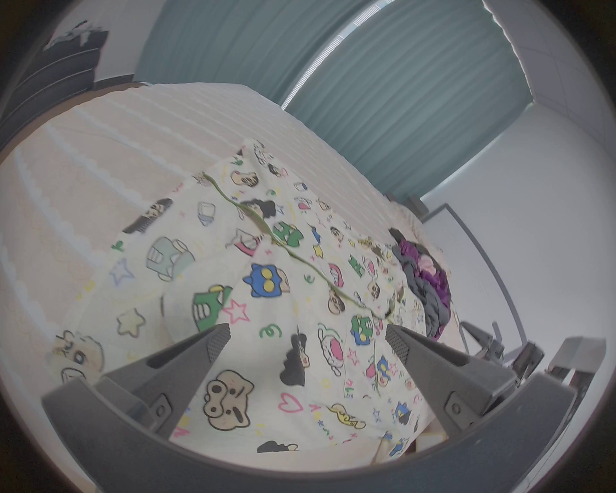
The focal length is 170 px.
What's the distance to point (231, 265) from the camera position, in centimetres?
It's about 16.3 cm away.
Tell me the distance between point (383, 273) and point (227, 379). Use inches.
The distance is about 16.4 in.
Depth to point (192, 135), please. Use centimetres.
23.4 cm, roughly.
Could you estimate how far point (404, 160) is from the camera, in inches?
The depth is 56.0 in.
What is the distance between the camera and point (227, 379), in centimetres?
Estimated at 10.3 cm.
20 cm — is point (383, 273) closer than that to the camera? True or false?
false
